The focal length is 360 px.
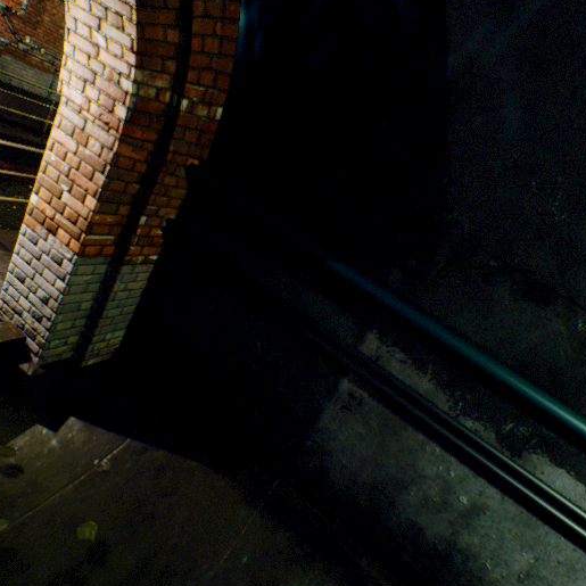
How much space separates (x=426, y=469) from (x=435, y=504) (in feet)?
0.91

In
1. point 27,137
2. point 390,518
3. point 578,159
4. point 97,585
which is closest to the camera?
point 578,159

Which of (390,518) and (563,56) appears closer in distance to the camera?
(563,56)

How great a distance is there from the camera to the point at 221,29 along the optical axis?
2.50 metres

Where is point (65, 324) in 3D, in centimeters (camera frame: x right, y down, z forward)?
(-191, 27, 325)

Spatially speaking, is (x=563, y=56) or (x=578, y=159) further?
(x=578, y=159)

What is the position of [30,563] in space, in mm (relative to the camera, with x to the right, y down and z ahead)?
(-1676, 1740, 2502)

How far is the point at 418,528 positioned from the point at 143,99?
3.72 m

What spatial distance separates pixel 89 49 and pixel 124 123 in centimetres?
54

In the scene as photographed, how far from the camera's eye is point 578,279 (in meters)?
2.03

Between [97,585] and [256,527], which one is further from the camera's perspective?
[256,527]

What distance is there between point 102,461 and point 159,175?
239 cm

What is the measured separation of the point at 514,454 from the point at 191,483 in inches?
101

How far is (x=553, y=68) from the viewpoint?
165cm

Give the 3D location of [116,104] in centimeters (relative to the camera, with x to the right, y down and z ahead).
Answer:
(-118, -128, 255)

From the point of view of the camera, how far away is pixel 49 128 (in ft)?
35.8

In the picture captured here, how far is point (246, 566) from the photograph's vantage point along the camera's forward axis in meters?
2.90

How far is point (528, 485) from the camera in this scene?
2407 mm

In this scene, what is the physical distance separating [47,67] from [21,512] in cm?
1263

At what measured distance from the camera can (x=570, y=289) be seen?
207cm

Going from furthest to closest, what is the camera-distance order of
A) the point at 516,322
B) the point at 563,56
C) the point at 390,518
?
the point at 390,518 > the point at 516,322 > the point at 563,56

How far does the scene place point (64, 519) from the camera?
2783mm

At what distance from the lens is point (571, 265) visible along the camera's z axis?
203cm
